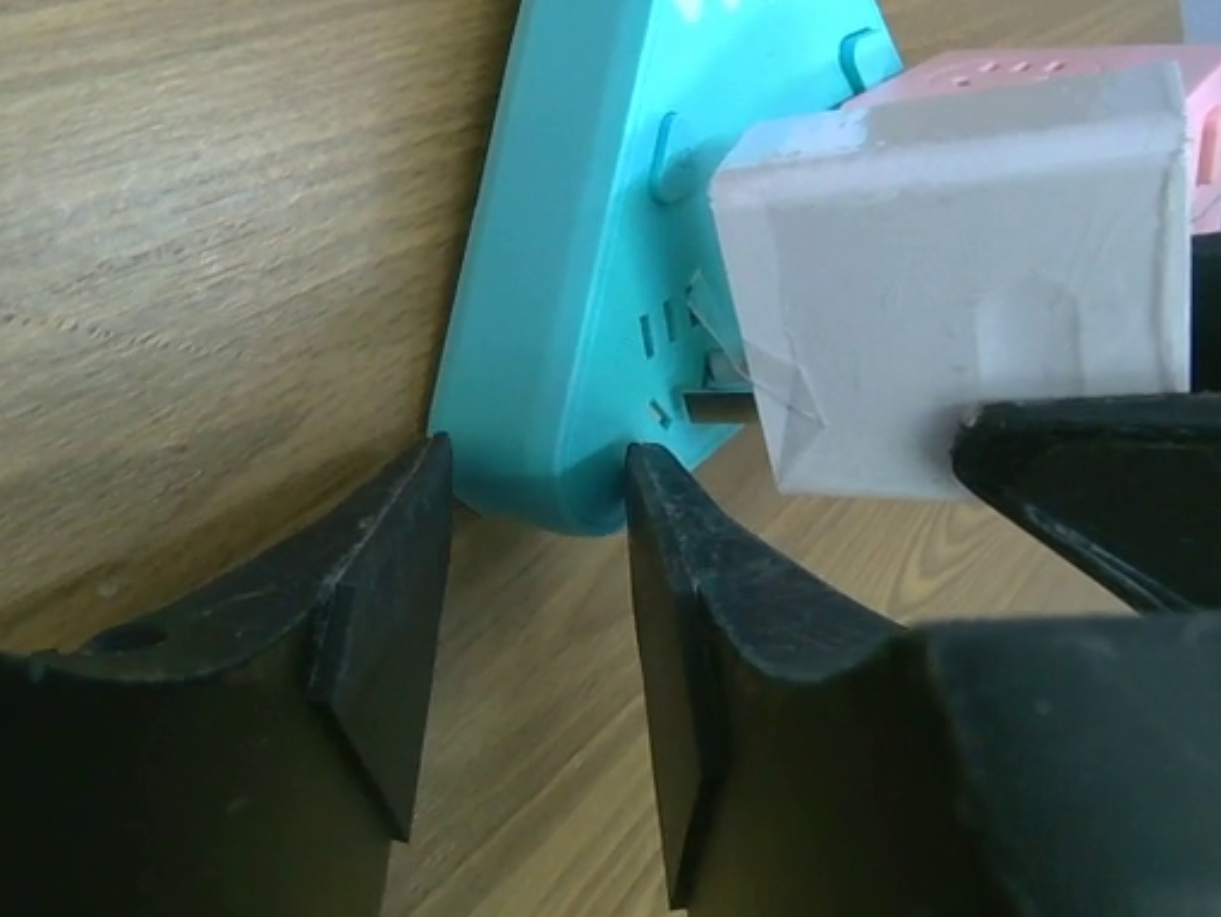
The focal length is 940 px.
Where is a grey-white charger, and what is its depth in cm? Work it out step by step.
Position in the image: (975, 281)
Endpoints: (738, 309), (1188, 267)
Span in pixels = √((1188 - 738)² + (309 - 267)²) = 452 px
True span ≈ 5.2 cm
Depth = focal length · true span / span in pixels = 940 · 5.2 / 452 = 10.8 cm
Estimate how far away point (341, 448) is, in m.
0.152
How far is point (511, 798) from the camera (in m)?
0.171
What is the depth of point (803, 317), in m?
0.125
